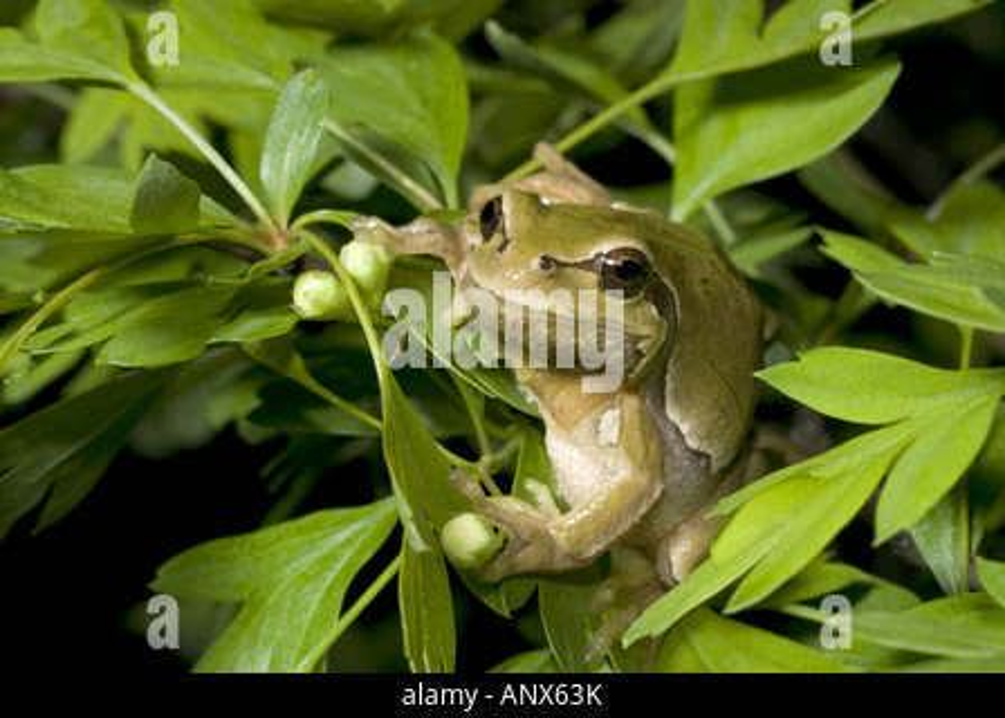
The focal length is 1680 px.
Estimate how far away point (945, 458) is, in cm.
10.8
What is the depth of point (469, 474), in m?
0.124
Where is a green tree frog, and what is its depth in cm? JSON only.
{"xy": [635, 422], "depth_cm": 13.8}
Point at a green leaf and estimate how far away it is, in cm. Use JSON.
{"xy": [279, 586], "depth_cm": 12.6}
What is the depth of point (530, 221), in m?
0.129
